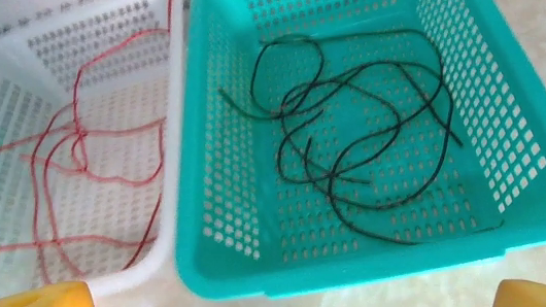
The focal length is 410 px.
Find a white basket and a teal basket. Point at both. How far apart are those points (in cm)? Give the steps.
White basket: pixel (20, 82), depth ≈ 49.9 cm
Teal basket: pixel (261, 234), depth ≈ 36.3 cm
Offset across the image ≈ 34.9 cm
Depth offset = 49.9 − 36.3 = 13.6 cm
Distance = √(offset across the image² + depth offset²) = √(34.9² + 13.6²) = 37.5 cm
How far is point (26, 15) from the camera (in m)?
0.496
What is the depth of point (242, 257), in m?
0.326
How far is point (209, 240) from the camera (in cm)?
29.2
